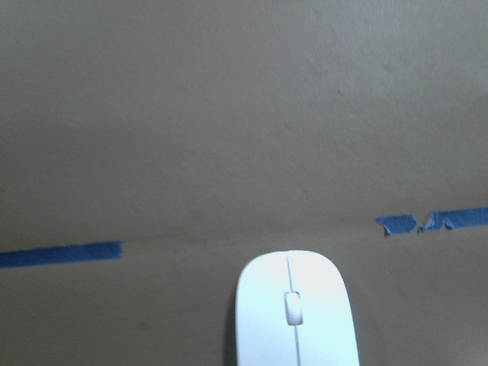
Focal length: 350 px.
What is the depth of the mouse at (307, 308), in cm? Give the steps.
Actual size ≈ 5.5 cm
Opposite edges: (235, 308), (350, 308)
Size in the image = 350 - 235 = 115 px
Distance = focal length · actual size / size in the image = 350 · 5.5 / 115 = 16.7 cm
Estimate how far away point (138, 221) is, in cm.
20.1
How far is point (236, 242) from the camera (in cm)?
19.7
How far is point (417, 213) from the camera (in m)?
0.196
